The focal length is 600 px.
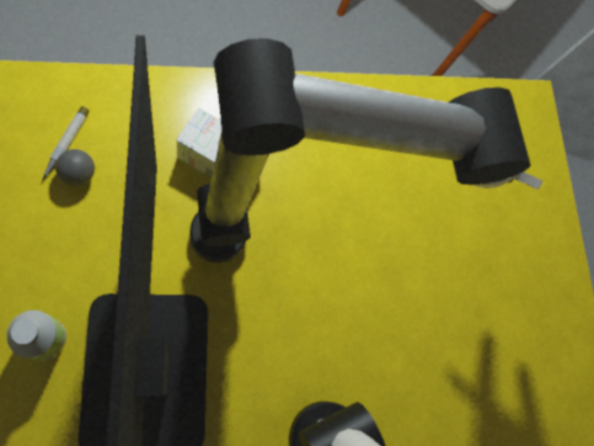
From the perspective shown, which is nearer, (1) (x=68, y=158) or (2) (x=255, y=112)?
(2) (x=255, y=112)

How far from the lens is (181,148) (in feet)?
2.94

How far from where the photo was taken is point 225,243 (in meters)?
0.82

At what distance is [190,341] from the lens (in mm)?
866

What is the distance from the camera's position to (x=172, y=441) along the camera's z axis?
0.83 meters

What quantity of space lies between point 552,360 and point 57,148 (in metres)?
0.84

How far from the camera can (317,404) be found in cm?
85.5

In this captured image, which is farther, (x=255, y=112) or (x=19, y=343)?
(x=19, y=343)

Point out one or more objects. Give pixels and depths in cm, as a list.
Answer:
- bottle (36, 335): 72.9 cm
- monitor (169, 319): 86.8 cm
- marker (67, 138): 90.1 cm

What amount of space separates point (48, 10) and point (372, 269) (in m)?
1.40

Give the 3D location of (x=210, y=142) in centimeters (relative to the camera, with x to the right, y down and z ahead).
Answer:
(-12.9, -12.0, 88.2)

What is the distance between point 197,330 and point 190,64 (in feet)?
3.82

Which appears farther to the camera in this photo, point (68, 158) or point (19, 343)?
point (68, 158)

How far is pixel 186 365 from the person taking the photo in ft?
2.81

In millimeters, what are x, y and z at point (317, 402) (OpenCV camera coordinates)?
(29, 256, 870)

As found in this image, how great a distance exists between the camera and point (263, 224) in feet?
3.09

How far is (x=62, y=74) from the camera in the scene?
3.091 feet

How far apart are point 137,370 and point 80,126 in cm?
47.1
